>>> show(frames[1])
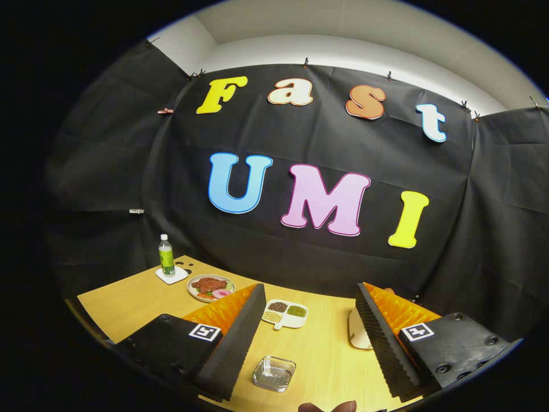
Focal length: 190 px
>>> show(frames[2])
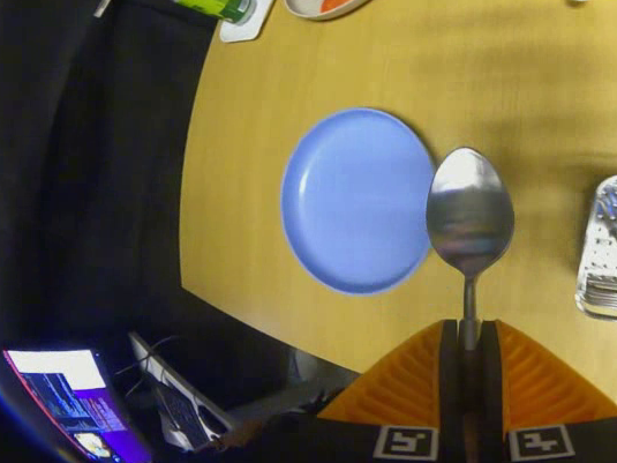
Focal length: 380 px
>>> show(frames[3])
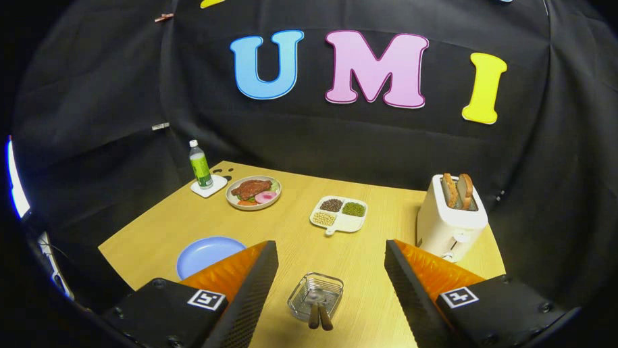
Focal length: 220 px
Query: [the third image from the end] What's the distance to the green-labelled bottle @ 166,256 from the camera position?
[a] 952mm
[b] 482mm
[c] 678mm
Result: [c] 678mm
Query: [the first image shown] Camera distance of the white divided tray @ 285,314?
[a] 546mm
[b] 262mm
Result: [a] 546mm
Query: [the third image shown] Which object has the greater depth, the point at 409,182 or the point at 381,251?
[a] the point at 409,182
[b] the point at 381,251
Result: [a] the point at 409,182
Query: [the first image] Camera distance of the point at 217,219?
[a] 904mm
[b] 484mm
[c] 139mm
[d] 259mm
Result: [a] 904mm
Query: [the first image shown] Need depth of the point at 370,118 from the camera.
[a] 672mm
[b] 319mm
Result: [a] 672mm
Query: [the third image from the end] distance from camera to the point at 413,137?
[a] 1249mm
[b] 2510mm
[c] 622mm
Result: [c] 622mm
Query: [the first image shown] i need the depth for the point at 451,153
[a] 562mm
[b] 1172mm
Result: [a] 562mm
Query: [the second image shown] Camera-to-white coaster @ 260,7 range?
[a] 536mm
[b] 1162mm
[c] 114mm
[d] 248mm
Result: [a] 536mm
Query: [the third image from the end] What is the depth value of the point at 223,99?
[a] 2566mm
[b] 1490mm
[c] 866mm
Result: [c] 866mm
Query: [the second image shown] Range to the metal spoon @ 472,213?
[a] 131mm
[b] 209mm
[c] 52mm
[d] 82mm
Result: [a] 131mm
